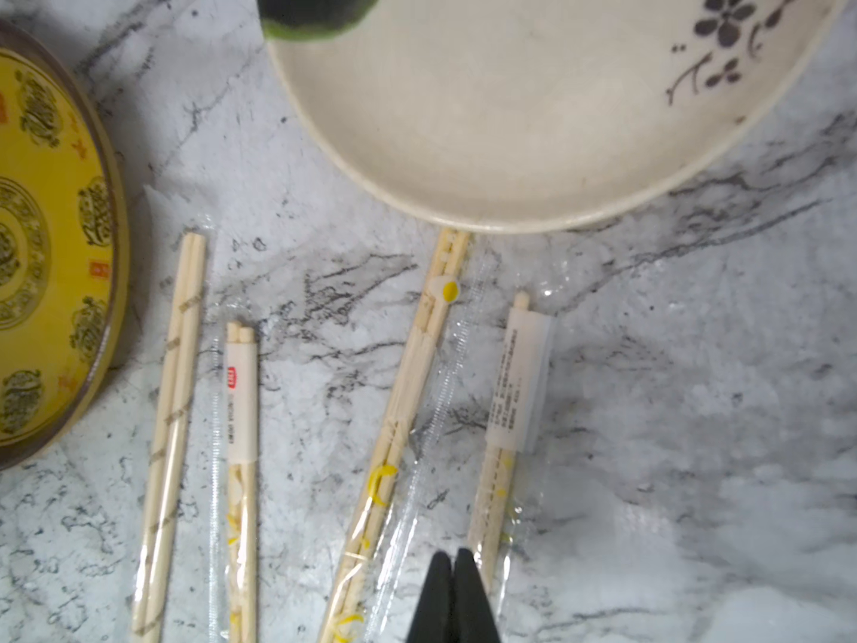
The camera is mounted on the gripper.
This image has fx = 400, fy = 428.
1. Before approaching the black flower spray at pixel (729, 23), how far must I move horizontally and vertically to be lined up (cm)? A rough figure will do. Write numbers in words.
seven centimetres to the right / eleven centimetres up
